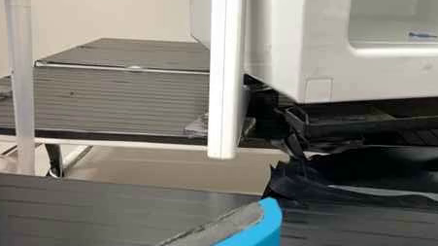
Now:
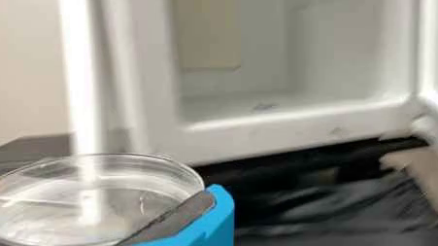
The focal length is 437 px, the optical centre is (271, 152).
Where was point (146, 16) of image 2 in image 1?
out of view
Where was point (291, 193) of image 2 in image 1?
out of view
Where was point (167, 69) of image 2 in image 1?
out of view
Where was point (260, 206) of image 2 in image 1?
[407, 161]
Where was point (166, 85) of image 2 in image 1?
out of view
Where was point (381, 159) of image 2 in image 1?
out of view
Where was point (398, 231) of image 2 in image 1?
out of view
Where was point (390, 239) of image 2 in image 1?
out of view
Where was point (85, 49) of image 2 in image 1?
out of view
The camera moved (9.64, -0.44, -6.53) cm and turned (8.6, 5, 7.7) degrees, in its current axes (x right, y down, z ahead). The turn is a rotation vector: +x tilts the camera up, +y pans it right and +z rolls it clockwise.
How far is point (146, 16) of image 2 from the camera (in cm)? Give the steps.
Same point in image 1: out of view, so can't triangulate
Estimated depth ≈ 35.3 cm
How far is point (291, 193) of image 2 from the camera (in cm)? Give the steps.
Same point in image 1: out of view, so can't triangulate
Estimated depth ≈ 45.5 cm
